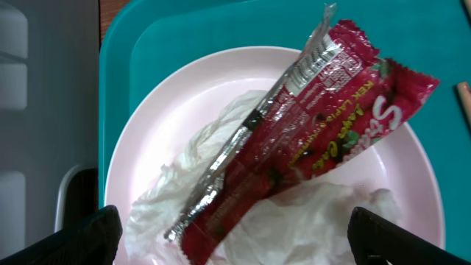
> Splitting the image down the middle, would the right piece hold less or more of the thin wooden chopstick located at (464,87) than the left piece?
more
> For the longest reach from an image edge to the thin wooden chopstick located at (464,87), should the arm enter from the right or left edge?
left
